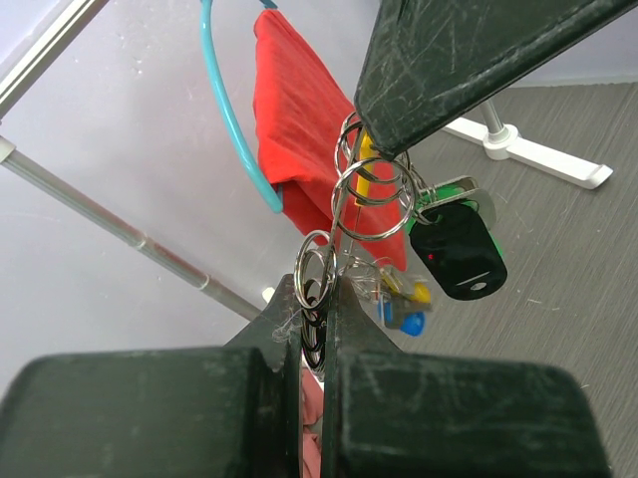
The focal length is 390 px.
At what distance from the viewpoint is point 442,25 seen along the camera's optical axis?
0.069 metres

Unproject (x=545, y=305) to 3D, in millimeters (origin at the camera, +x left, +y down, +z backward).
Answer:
(-287, 82, -490)

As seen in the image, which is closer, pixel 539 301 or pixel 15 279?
pixel 539 301

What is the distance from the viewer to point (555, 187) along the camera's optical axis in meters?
0.566

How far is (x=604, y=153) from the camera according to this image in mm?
547

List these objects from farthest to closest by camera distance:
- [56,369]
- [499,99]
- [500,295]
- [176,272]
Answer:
1. [499,99]
2. [500,295]
3. [176,272]
4. [56,369]

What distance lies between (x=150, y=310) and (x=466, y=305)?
1.724ft

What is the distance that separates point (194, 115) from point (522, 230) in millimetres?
546

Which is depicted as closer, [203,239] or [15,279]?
[15,279]

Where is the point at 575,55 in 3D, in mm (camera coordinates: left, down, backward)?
(-426, -309, -640)

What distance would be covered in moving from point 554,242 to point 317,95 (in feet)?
1.221

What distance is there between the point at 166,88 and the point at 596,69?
69.1 centimetres

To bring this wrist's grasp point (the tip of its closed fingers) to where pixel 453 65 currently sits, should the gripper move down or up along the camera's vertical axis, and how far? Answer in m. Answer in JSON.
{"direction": "up", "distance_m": 0.048}

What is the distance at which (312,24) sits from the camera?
714mm

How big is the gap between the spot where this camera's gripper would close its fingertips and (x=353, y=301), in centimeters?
3.7

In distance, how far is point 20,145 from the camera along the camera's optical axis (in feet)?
1.728

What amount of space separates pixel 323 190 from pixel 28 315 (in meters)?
0.516

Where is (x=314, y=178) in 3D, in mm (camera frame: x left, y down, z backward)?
(4, -56, -352)

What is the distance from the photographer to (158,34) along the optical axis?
585 millimetres

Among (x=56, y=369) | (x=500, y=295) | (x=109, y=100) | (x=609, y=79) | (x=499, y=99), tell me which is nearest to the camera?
(x=56, y=369)

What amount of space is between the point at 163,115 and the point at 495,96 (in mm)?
606

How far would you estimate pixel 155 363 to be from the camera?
3.4 centimetres

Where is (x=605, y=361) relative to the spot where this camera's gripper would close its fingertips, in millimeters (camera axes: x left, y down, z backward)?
(-315, 116, -272)

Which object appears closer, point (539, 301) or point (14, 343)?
point (539, 301)

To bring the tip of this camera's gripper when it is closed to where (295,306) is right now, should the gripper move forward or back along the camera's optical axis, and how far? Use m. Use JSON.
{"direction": "back", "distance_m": 0.040}

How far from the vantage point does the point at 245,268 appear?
777mm

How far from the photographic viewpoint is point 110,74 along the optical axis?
0.564m
